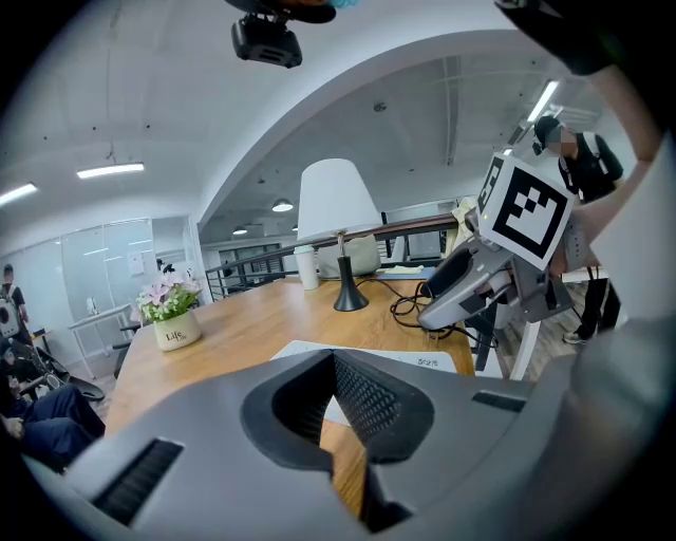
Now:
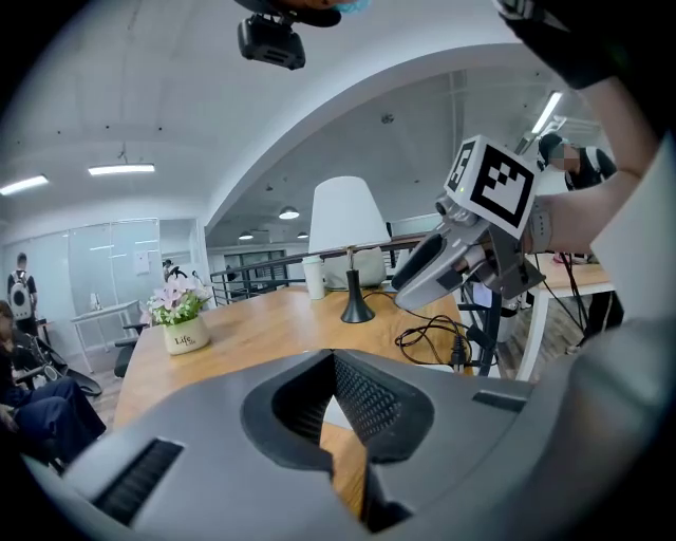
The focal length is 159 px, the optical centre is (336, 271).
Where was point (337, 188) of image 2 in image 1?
[325, 171]
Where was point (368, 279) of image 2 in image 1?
[361, 267]
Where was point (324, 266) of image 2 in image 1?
[318, 256]
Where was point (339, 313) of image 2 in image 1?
[332, 302]
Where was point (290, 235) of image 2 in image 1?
[285, 227]
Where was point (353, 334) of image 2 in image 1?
[346, 322]
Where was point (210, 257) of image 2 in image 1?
[205, 253]
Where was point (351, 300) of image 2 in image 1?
[343, 288]
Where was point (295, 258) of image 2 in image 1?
[289, 249]
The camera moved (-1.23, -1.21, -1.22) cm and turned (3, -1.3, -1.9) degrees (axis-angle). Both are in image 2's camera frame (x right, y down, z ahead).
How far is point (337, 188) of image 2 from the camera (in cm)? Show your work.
Match in image 1: (325, 171)
Lens distortion: too large to triangulate
Depth by eye ≈ 33.6 cm
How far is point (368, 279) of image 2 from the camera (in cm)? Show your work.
Match in image 1: (361, 267)
Lens distortion: small
Corrected for the turn = (361, 267) rotated by (-3, 1.3, 1.9) degrees = (365, 276)
Shift in x = 365 - 368 = -3 px, too small to triangulate
Depth by eye ≈ 71.1 cm
